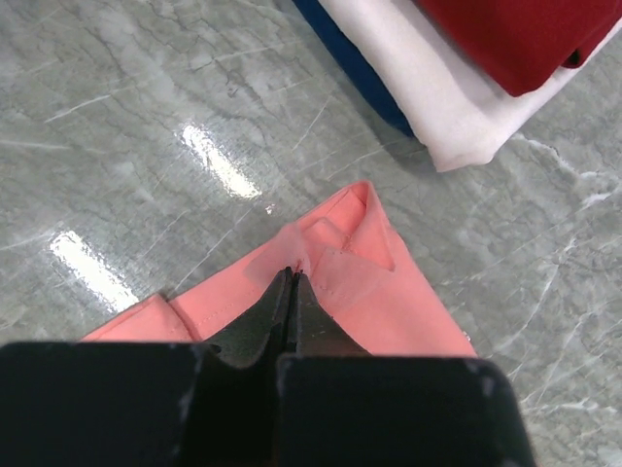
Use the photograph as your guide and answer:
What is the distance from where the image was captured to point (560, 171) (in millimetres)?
227

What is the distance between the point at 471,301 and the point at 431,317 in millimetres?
30

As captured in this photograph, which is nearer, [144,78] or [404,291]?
[144,78]

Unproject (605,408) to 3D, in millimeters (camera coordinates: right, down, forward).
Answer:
(191, 111, 242)

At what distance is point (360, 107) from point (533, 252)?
0.443 feet

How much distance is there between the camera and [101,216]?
0.181 meters

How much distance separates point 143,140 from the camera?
0.183 meters

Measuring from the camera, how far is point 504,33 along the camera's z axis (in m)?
0.129

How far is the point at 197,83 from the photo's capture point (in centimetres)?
18.7

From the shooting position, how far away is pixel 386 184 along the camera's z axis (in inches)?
8.15

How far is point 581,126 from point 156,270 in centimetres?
25.8

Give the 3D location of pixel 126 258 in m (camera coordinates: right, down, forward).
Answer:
(-0.089, 0.011, 0.184)

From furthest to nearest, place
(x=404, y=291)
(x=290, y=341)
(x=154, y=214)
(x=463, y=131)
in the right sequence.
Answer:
(x=404, y=291) > (x=154, y=214) > (x=463, y=131) > (x=290, y=341)

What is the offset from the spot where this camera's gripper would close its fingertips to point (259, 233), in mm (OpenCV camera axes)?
(-20, -19, 46)

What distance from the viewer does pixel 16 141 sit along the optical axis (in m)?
0.173

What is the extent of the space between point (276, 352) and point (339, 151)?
14.5 centimetres

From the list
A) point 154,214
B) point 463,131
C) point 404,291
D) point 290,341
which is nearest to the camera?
point 290,341

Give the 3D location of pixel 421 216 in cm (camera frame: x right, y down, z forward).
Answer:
(6.2, -1.1, 21.2)

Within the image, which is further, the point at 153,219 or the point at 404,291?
the point at 404,291

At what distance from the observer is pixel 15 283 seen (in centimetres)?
17.6

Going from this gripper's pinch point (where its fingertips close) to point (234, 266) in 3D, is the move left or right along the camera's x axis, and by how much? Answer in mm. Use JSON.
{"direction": "left", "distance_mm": 32}

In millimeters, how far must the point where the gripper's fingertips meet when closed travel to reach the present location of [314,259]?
39

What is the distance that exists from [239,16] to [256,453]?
0.635ft

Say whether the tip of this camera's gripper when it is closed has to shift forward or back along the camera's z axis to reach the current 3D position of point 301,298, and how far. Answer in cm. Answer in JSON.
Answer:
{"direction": "back", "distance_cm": 3.7}

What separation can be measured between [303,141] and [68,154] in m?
0.113

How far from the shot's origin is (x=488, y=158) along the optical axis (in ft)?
0.555

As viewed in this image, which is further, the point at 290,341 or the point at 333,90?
the point at 333,90
